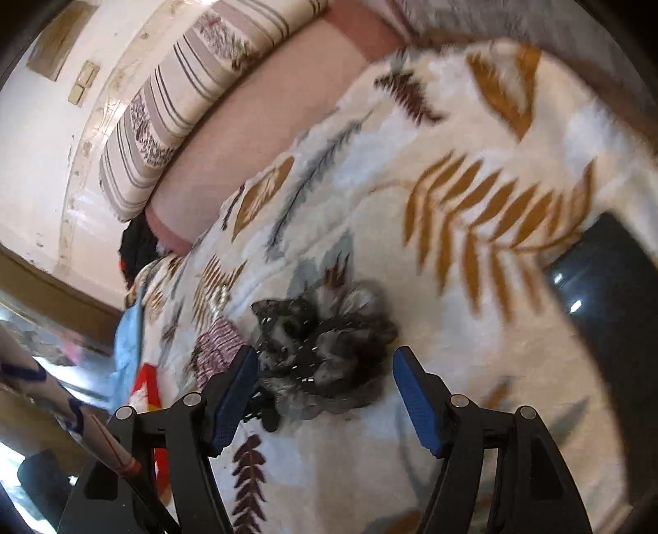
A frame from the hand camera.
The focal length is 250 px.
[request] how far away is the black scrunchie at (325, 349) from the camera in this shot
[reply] 5.3 in
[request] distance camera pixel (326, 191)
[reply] 10.7 in
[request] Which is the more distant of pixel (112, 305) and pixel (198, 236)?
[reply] pixel (112, 305)
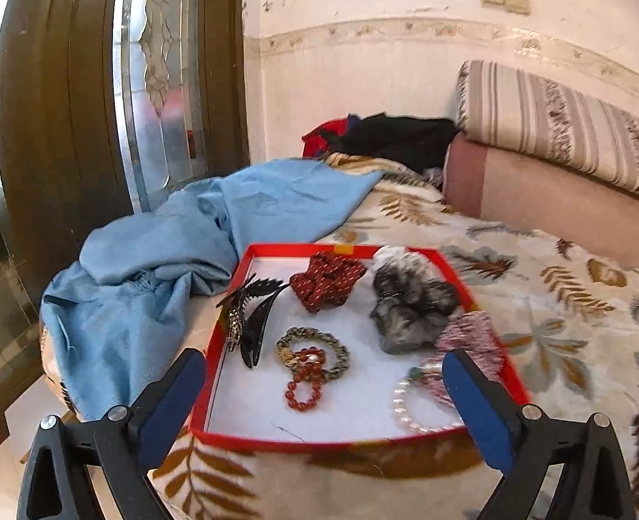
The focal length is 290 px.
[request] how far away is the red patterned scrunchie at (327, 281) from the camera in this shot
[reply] 11.6 in
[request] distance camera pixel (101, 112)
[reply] 23.8 in
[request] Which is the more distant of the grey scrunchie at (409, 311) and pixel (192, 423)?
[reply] the grey scrunchie at (409, 311)
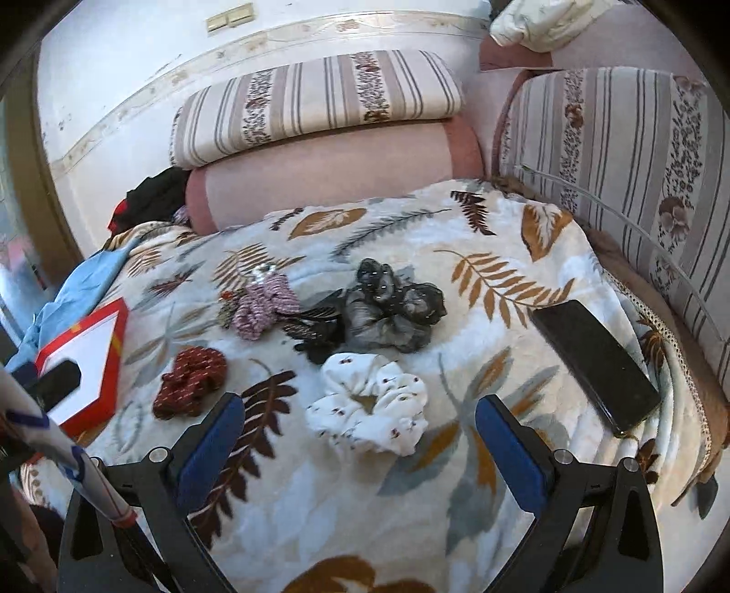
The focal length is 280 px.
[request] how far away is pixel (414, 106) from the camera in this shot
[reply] 19.4 in
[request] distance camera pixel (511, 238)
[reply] 15.1 in
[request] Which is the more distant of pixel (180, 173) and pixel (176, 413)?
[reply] pixel (180, 173)
